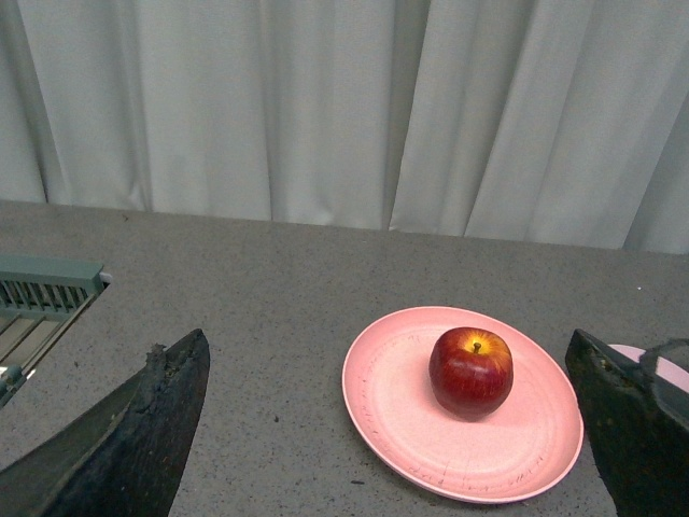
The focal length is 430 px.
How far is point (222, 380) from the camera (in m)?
0.448
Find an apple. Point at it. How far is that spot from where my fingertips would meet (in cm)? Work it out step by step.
Where the fingertips would meet: pixel (387, 342), depth: about 10.2 cm
Apple: pixel (469, 365), depth: about 37.9 cm
Ahead = object depth - fingertip depth = 37.9 - 10.2 = 27.7 cm
Right of the fingertips: about 10.1 cm
Down from the fingertips: about 7.1 cm
Distance = sqrt(ahead^2 + right^2 + down^2) = sqrt(27.7^2 + 10.1^2 + 7.1^2) = 30.3 cm
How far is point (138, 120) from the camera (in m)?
0.686
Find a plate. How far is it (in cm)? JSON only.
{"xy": [508, 457], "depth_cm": 38.2}
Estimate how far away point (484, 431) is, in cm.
40.3
